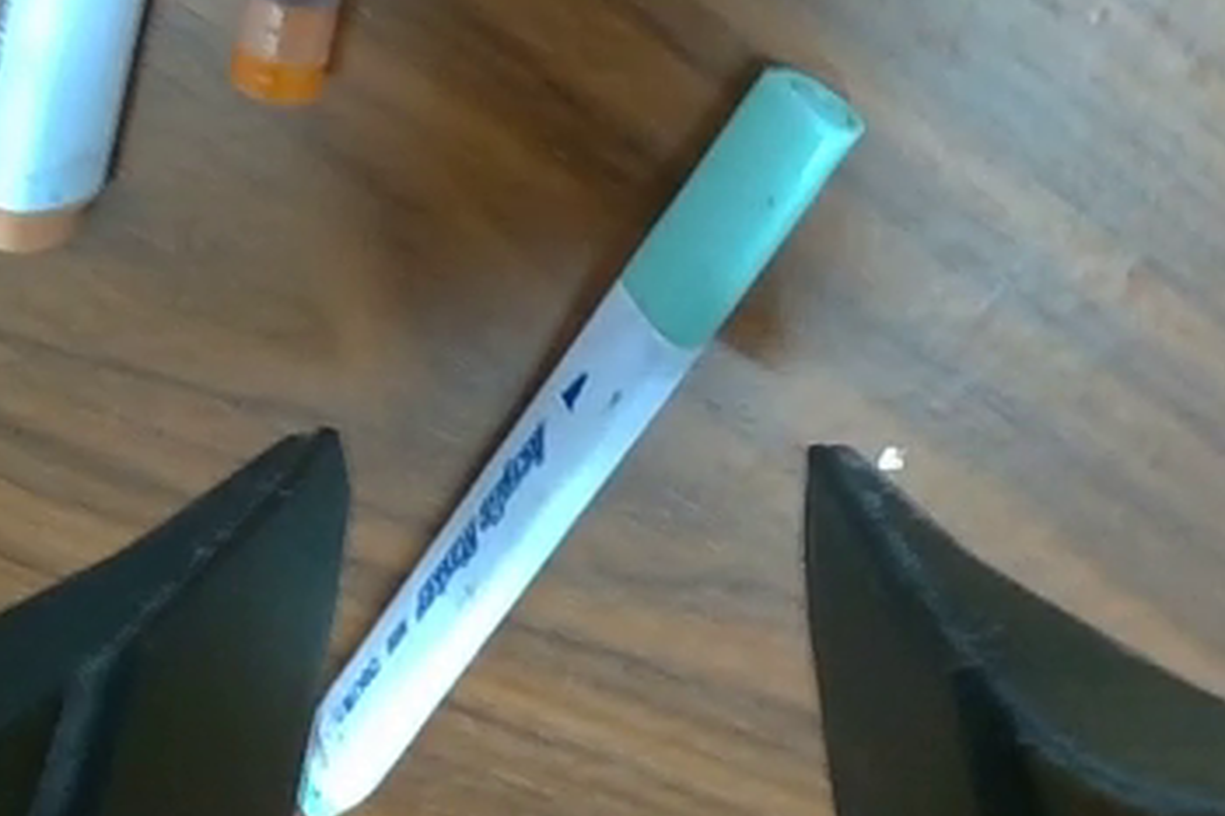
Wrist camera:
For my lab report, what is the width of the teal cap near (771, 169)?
1.2 centimetres
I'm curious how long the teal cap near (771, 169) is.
3.1 centimetres
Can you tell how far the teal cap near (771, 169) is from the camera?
14.2 centimetres
